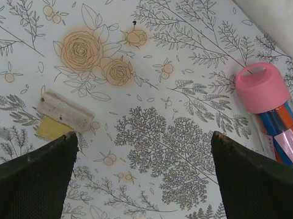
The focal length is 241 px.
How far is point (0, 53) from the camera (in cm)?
23.3
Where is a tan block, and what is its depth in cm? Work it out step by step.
Location: (63, 116)
Endpoints: (40, 98), (91, 124)
Size in pixels = sqrt((91 - 40)^2 + (124 - 98)^2) = 57 px
Real size ≈ 5.6 cm
Distance = focal length * real size / size in pixels = 241 * 5.6 / 57 = 23.7 cm
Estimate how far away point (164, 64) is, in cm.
24.7
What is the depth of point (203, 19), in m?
0.238
